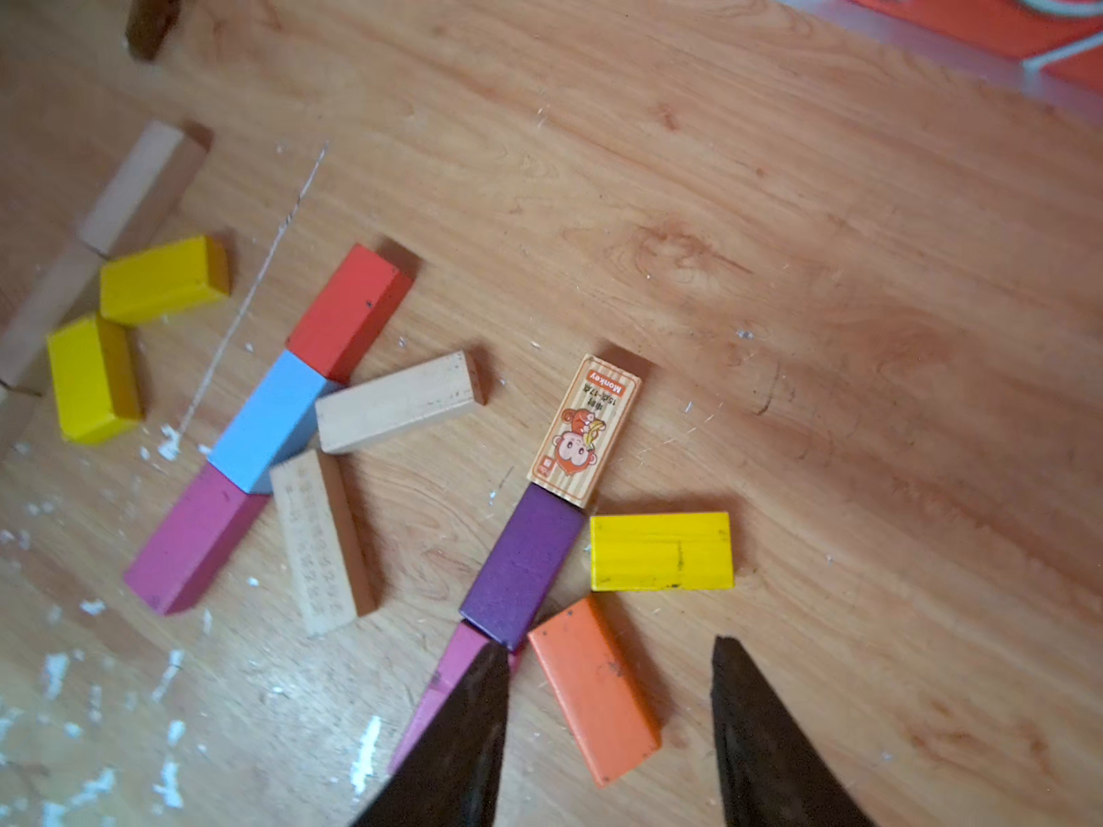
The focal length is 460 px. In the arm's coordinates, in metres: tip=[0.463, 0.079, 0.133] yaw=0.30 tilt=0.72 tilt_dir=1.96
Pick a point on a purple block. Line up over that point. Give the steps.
Purple block: pixel (545, 524)
Going straight down, the gripper lands at: (633, 596)
Error right in the image ≈ -0.038 m
Error up in the image ≈ 0.027 m
Image right, in the arm's axes = (cos(yaw), sin(yaw)) = (cos(0.30), sin(0.30)) = (0.955, 0.296)
Image up, in the arm's axes = (-sin(yaw), cos(yaw)) = (-0.296, 0.955)
Move = error right * image right + error up * image up = -0.038 * (0.955, 0.296) + 0.027 * (-0.296, 0.955) = (-0.044, 0.015) m
Target = tip + move = (0.463, 0.079) + (-0.044, 0.015) = (0.419, 0.094) m
Distance to move = sqrt((-0.044)^2 + 0.015^2) = 0.046 m
Already lined up (within 0.02 m)? 0.046 >= 0.02, so no
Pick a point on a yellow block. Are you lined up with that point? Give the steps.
Yellow block: pixel (651, 553)
Going straight down, the gripper lands at: (633, 596)
Error right in the image ≈ 0.008 m
Error up in the image ≈ 0.016 m
Image right, in the arm's axes = (cos(yaw), sin(yaw)) = (cos(0.30), sin(0.30)) = (0.955, 0.296)
Image up, in the arm's axes = (-sin(yaw), cos(yaw)) = (-0.296, 0.955)
Move = error right * image right + error up * image up = 0.008 * (0.955, 0.296) + 0.016 * (-0.296, 0.955) = (0.003, 0.018) m
Target = tip + move = (0.463, 0.079) + (0.003, 0.018) = (0.466, 0.097) m
Distance to move = sqrt(0.003^2 + 0.018^2) = 0.018 m
Lined up (within 0.02 m)? 0.018 < 0.02, so yes
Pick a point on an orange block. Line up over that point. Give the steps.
Orange block: pixel (614, 728)
Going straight down, the gripper lands at: (633, 596)
Error right in the image ≈ -0.007 m
Error up in the image ≈ -0.047 m
Image right, in the arm's axes = (cos(yaw), sin(yaw)) = (cos(0.30), sin(0.30)) = (0.955, 0.296)
Image up, in the arm's axes = (-sin(yaw), cos(yaw)) = (-0.296, 0.955)
Move = error right * image right + error up * image up = -0.007 * (0.955, 0.296) + (-0.047) * (-0.296, 0.955) = (0.007, -0.047) m
Target = tip + move = (0.463, 0.079) + (0.007, -0.047) = (0.470, 0.032) m
Distance to move = sqrt(0.007^2 + (-0.047)^2) = 0.048 m
Already lined up (within 0.02 m)? 0.048 >= 0.02, so no
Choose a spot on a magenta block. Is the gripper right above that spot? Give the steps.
Magenta block: pixel (196, 538)
Going straight down, the gripper lands at: (633, 596)
Error right in the image ≈ -0.203 m
Error up in the image ≈ 0.021 m
Image right, in the arm's axes = (cos(yaw), sin(yaw)) = (cos(0.30), sin(0.30)) = (0.955, 0.296)
Image up, in the arm's axes = (-sin(yaw), cos(yaw)) = (-0.296, 0.955)
Move = error right * image right + error up * image up = -0.203 * (0.955, 0.296) + 0.021 * (-0.296, 0.955) = (-0.200, -0.040) m
Target = tip + move = (0.463, 0.079) + (-0.200, -0.040) = (0.263, 0.039) m
Distance to move = sqrt((-0.200)^2 + (-0.040)^2) = 0.204 m
Lined up (within 0.02 m)? 0.204 >= 0.02, so no
